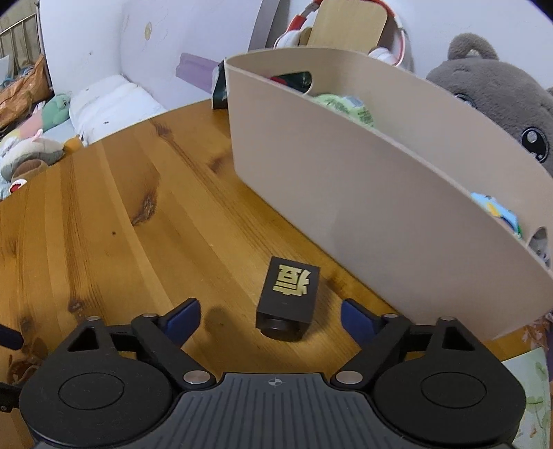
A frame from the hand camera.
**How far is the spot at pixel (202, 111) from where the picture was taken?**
Looks like 34.0 cm.

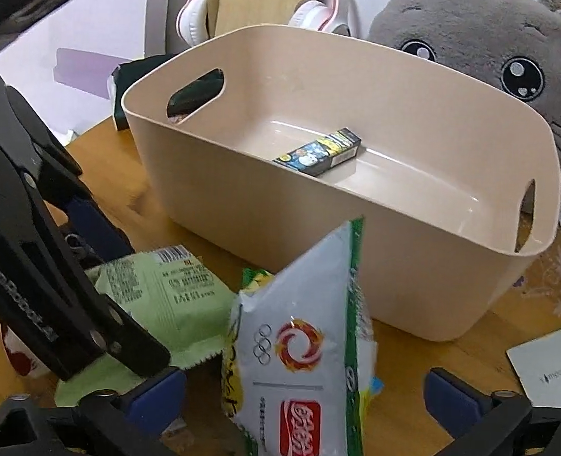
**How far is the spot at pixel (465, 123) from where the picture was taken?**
Looks like 31.2 cm.

